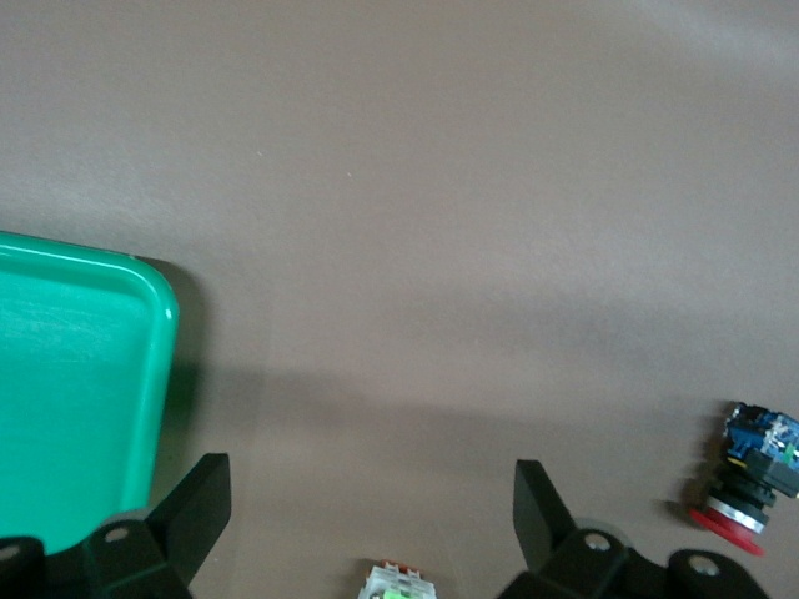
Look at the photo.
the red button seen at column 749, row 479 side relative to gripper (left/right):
right
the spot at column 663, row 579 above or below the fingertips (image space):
below
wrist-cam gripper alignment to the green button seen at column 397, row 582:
right by 7 mm, down by 98 mm
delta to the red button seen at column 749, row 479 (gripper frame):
right by 204 mm, down by 45 mm, forward by 101 mm
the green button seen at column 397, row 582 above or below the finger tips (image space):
below
